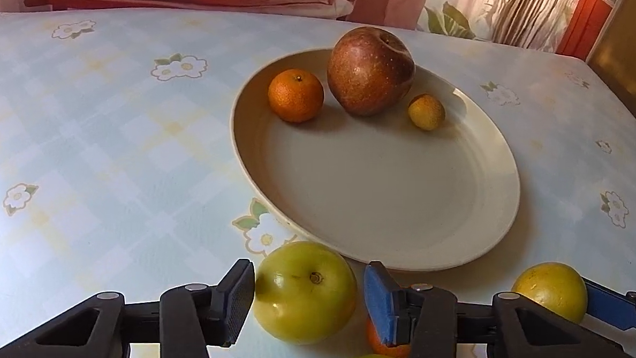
Which item is narrower across in real life, the small orange tangerine or the tiny yellow round fruit near (426, 112)?
Answer:
tiny yellow round fruit
Does moving the small orange tangerine to where the yellow-green apple near (306, 300) is mean moving it farther from the camera or closer to the camera?
Answer:
closer
the move from the yellow-green apple near (306, 300) to the oval cream ceramic plate near (385, 219) in camera left/right, up/down, forward/back? (Unit: inches) No need to be exact. Positive means left and up and forward.
Answer:
(-2, 1, 3)
Which direction, right or left, gets the tiny yellow round fruit near (426, 112) over to the yellow-green apple near (306, 300)?
Answer:
left
does moving the tiny yellow round fruit near (426, 112) to the yellow-green apple near (306, 300) mean bringing it closer to the camera or farther from the camera?
Answer:
closer
